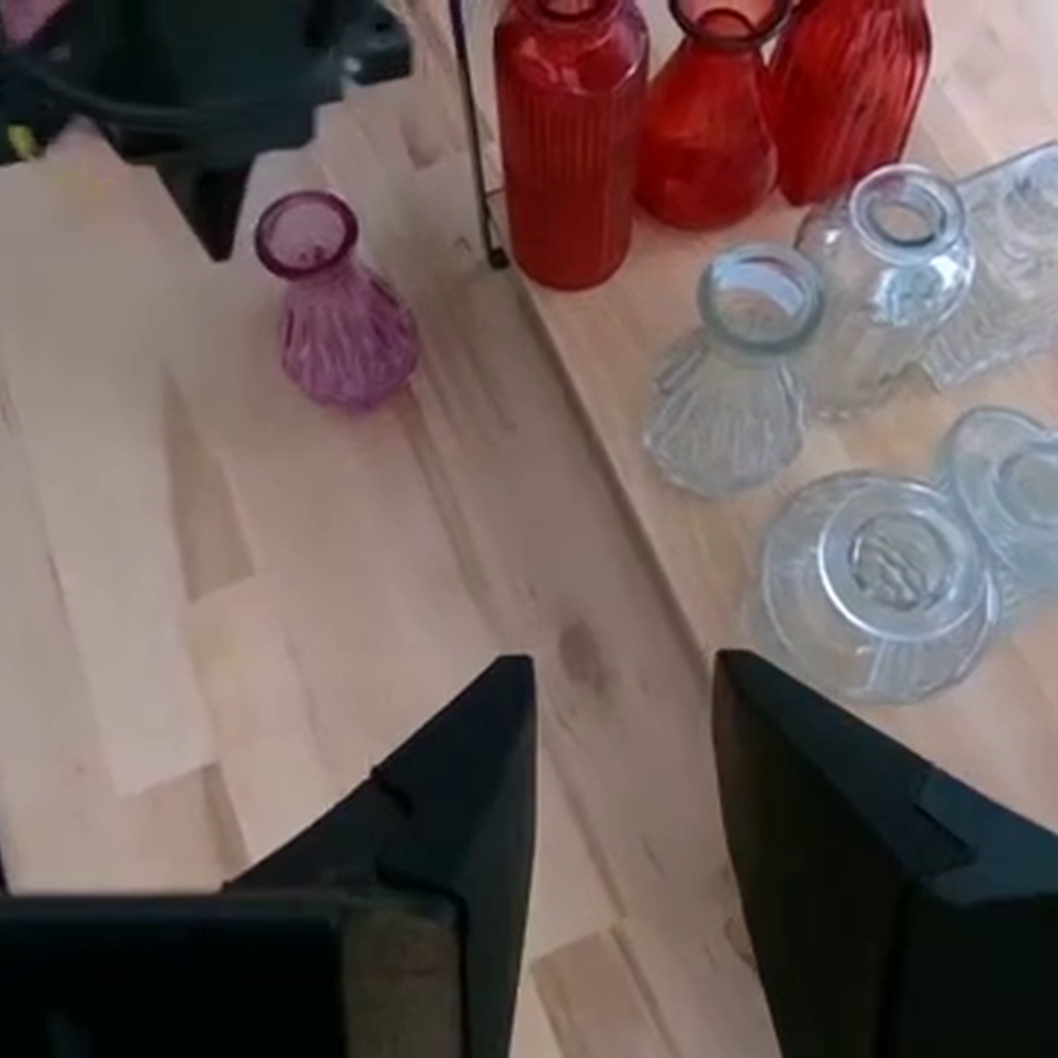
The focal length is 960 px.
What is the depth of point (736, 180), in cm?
40.2
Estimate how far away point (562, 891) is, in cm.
37.4
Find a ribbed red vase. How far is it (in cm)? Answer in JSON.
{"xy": [571, 42], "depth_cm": 31.2}
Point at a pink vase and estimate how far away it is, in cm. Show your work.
Pixel: (351, 333)
Edges: (271, 208), (381, 402)
Span in pixels = √((381 − 271)² + (402 − 208)²) = 223 px
Actual span ≈ 9.3 cm
Depth = focal length × actual span ÷ span in pixels = 960 × 9.3 ÷ 223 = 40.0 cm
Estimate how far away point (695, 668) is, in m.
0.400
